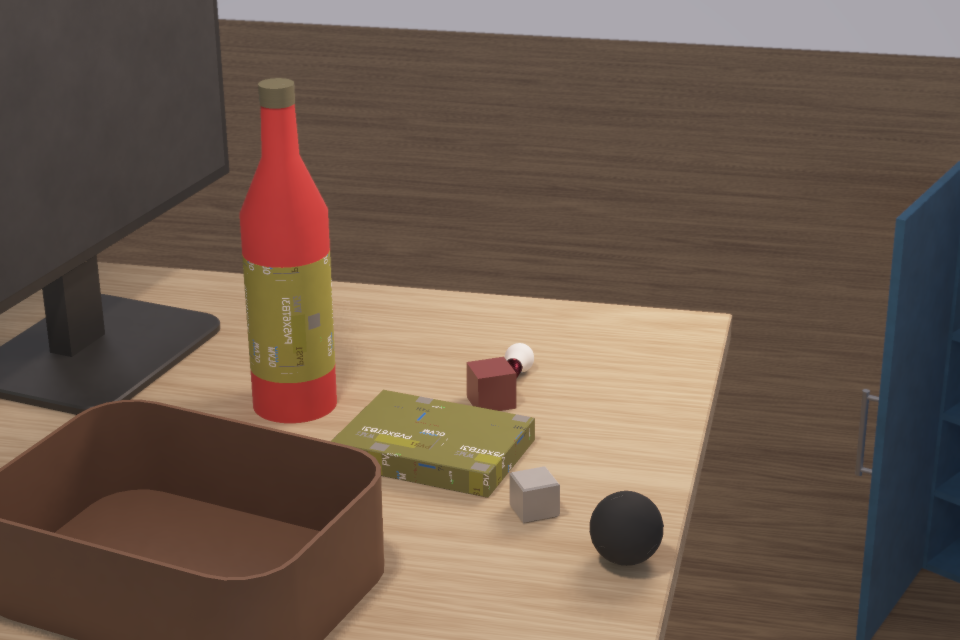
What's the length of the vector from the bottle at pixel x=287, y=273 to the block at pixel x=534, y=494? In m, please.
0.29 meters
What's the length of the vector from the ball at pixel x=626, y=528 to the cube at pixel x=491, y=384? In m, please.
0.29 meters
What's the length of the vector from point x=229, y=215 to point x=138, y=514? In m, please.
3.22 meters
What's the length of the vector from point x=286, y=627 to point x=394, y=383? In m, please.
0.45 meters
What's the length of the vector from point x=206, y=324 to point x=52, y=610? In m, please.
0.51 meters
